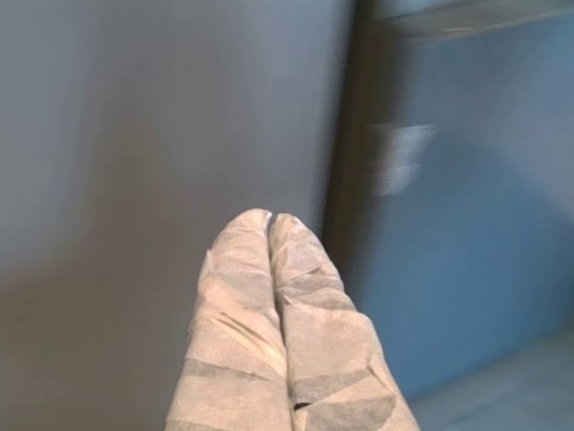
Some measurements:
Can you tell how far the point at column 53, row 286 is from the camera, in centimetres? 69.2 cm
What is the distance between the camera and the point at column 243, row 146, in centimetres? 71.8 cm
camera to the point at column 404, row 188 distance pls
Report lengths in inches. 30.6 in
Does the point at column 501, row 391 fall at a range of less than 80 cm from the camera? no
